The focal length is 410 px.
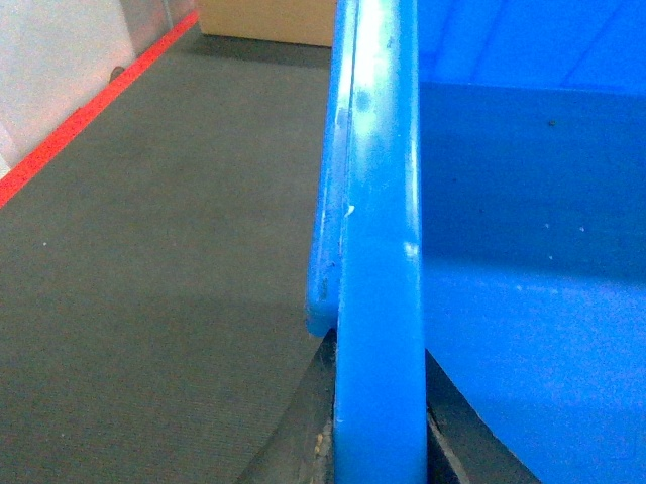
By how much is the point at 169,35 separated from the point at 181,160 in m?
0.593

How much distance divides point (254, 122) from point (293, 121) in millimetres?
70

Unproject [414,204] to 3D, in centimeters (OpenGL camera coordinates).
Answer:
(1.6, 0.9, -8.0)

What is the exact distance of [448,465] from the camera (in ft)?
0.223

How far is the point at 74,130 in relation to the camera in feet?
2.334

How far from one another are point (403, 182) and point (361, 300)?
2.6 centimetres

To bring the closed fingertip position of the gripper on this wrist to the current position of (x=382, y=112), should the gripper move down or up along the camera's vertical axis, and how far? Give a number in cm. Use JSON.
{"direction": "up", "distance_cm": 5.4}

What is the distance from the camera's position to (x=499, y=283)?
0.822ft

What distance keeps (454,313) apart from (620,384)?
0.097m

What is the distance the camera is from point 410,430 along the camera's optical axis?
0.065 metres

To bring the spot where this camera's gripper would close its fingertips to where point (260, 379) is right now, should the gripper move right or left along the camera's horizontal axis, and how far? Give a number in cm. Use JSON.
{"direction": "left", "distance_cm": 7.5}

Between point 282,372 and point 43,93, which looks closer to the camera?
point 282,372

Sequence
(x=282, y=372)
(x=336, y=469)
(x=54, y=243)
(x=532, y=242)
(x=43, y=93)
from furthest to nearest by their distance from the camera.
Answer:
(x=43, y=93)
(x=54, y=243)
(x=282, y=372)
(x=532, y=242)
(x=336, y=469)

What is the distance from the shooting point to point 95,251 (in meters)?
0.494

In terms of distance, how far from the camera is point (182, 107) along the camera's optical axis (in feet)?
2.559

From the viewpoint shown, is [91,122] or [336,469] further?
[91,122]

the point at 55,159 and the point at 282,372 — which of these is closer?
the point at 282,372

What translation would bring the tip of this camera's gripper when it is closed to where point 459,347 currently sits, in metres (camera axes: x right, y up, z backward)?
(0.063, -0.032, -0.131)

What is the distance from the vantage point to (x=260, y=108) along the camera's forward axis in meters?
0.784

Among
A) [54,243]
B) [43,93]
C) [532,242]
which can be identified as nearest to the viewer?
[532,242]

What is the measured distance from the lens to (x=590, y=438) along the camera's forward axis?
21.3 cm

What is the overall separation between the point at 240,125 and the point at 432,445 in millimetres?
736

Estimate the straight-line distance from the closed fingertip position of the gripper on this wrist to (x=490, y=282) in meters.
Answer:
0.174

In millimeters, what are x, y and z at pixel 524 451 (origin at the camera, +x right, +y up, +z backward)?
(98, -103, -208)

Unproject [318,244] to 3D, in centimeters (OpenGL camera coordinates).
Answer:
(-0.3, 0.1, -8.3)

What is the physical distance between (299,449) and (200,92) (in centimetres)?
88.1

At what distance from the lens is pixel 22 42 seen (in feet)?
2.122
